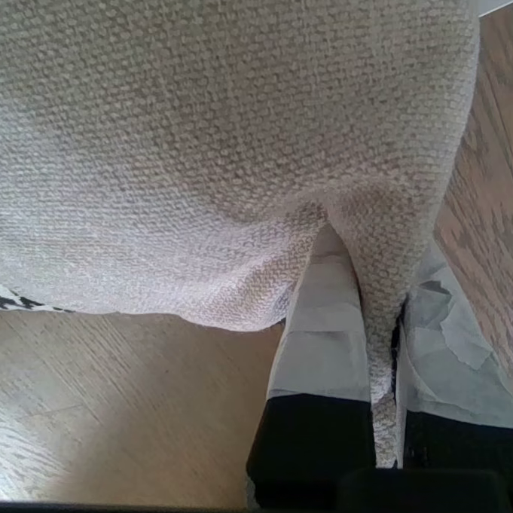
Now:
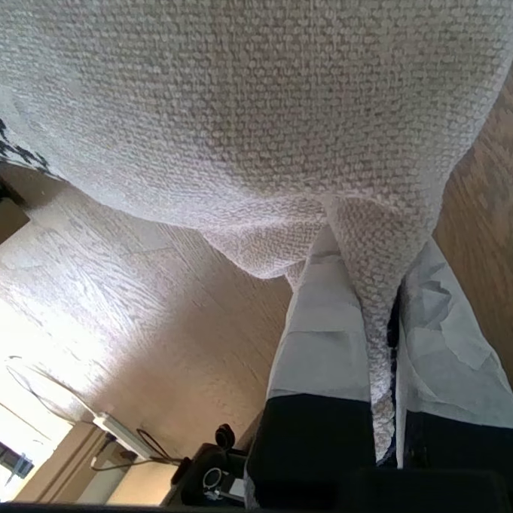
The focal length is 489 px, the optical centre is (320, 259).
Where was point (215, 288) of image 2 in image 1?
[133, 446]
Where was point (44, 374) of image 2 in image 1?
out of view
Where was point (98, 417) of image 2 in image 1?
out of view
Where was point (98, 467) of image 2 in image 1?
out of view
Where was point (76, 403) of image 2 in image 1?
out of view
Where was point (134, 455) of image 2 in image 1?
out of view
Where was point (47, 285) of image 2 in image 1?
out of view
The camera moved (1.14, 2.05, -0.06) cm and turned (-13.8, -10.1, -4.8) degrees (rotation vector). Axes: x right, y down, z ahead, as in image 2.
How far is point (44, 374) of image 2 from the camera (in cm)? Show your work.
Same point in image 1: out of view, so can't triangulate
Estimated depth: about 147.7 cm
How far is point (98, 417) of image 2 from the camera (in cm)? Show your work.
Same point in image 1: out of view, so can't triangulate
Estimated depth: about 149.1 cm
